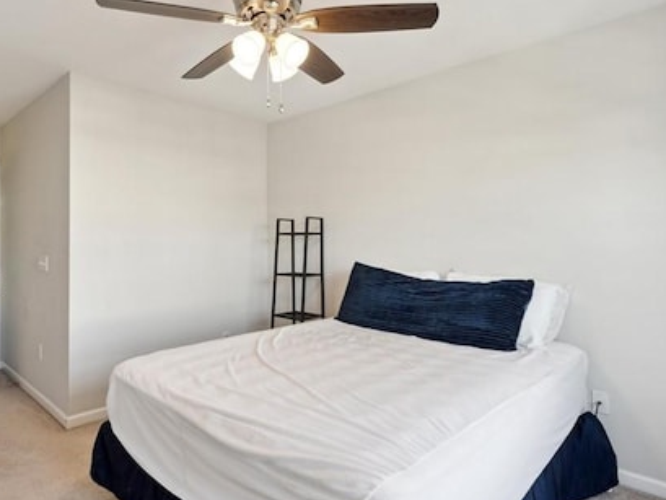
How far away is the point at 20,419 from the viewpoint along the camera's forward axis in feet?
9.73

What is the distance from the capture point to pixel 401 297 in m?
2.95

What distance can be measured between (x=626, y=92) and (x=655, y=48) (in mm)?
230

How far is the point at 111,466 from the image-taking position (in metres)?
2.01

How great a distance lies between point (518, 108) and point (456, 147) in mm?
430

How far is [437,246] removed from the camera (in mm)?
3296

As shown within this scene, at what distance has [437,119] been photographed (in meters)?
3.28

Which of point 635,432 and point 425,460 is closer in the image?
point 425,460

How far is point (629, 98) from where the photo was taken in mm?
2614

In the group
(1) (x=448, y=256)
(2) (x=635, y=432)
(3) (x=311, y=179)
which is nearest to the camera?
(2) (x=635, y=432)

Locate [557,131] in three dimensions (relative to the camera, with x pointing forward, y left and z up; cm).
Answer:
(283, -128, 70)

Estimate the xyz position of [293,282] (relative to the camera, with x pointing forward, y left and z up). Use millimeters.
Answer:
(4157, 391, -298)

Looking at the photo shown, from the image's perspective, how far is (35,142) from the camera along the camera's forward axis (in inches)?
131

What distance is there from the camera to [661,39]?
8.30 feet

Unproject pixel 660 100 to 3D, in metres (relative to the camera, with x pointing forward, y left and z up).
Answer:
(2.54, -1.63, 0.77)

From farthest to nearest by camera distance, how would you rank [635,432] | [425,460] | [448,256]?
[448,256] → [635,432] → [425,460]

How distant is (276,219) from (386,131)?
1.42 meters

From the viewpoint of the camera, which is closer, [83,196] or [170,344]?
[83,196]

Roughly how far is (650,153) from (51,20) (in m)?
3.23

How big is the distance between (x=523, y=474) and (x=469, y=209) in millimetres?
1770

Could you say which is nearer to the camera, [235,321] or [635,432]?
[635,432]

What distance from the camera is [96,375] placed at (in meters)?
3.02

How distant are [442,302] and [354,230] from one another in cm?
117
